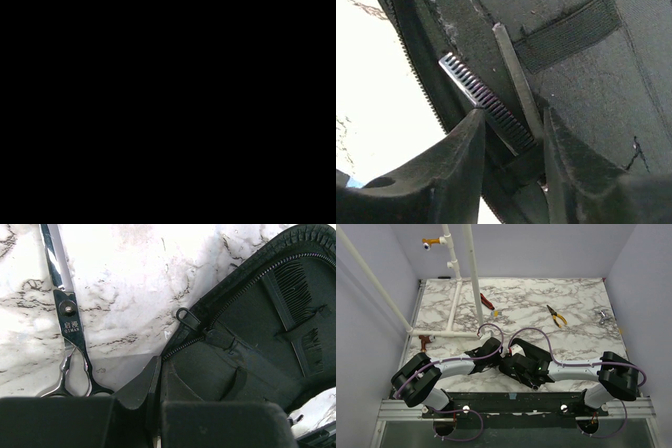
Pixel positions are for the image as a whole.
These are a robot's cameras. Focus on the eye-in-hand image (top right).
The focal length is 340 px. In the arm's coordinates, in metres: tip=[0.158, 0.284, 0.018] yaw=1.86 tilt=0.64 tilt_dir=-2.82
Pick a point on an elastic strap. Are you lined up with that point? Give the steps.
Elastic strap: at (570, 29)
Where the gripper would land if it went straight down: (515, 114)
Error right in the image ≈ 0.023 m
Error up in the image ≈ 0.037 m
Image right, in the arm's axes = (cos(yaw), sin(yaw)) = (cos(1.86), sin(1.86)) = (-0.285, 0.958)
Image up, in the arm's axes = (-sin(yaw), cos(yaw)) = (-0.958, -0.285)
Move = error right · image right + error up · image up = 0.023 · (-0.285, 0.958) + 0.037 · (-0.958, -0.285) = (-0.042, 0.011) m
Goal = tip + move = (0.158, 0.284) + (-0.042, 0.011) = (0.116, 0.295) m
Distance to move = √((-0.042)² + 0.011²) = 0.043 m
Lined up (within 0.02 m)? 0.043 ≥ 0.02, so no
